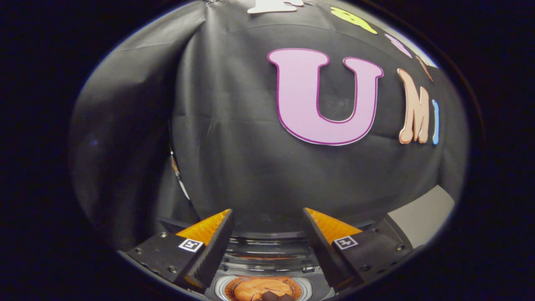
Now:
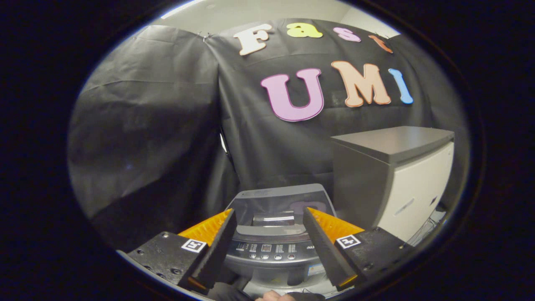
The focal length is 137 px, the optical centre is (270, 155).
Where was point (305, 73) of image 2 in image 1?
[360, 65]
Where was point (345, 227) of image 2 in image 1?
on the gripper
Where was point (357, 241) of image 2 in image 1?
on the gripper
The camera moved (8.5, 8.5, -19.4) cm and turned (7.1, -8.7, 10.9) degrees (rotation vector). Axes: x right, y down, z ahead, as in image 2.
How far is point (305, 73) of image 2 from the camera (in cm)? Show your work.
In image 1: (360, 65)
Lens distortion: too large to triangulate
Estimated depth ≈ 42.6 cm
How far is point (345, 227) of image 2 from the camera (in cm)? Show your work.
In image 1: it moves with the camera, so can't triangulate
Estimated depth ≈ 9.0 cm
